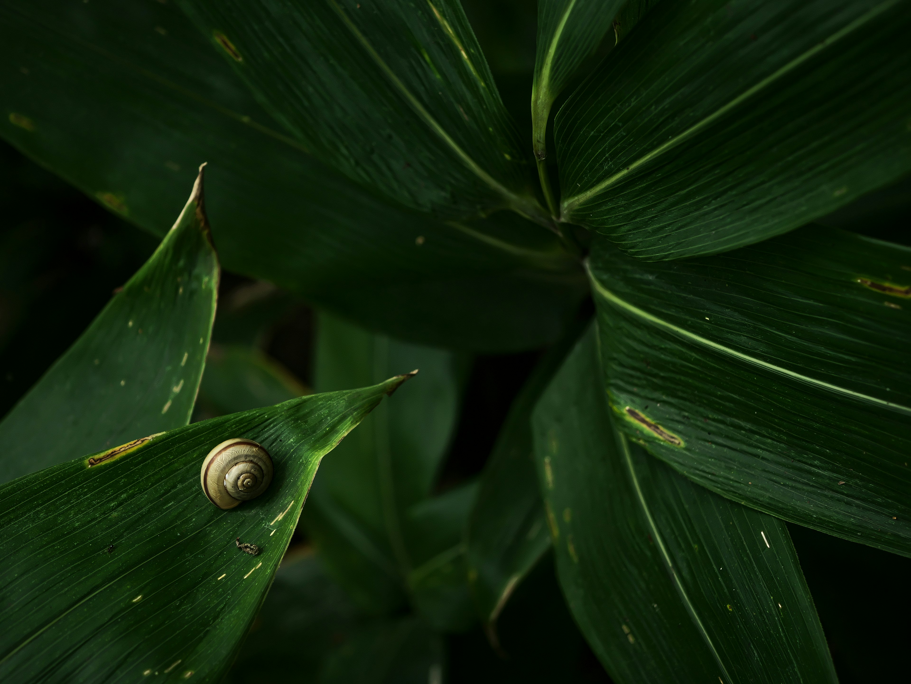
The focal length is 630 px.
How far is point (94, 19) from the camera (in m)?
0.211
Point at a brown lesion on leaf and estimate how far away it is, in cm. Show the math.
Location: (118, 451)
Edge pixels: (85, 464), (163, 433)
Span in pixels = sqrt((163 - 85)^2 + (464 - 433)^2) = 84 px
Real span: about 2.0 cm
Distance = focal length * real span / span in pixels = 630 * 2.0 / 84 = 15.0 cm
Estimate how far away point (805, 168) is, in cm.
13.6
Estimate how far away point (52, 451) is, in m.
0.198
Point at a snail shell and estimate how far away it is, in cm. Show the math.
Location: (236, 473)
Edge pixels: (205, 492), (268, 452)
Span in pixels = sqrt((268 - 205)^2 + (492 - 452)^2) = 75 px
Real span: about 1.7 cm
Distance = focal length * real span / span in pixels = 630 * 1.7 / 75 = 14.3 cm
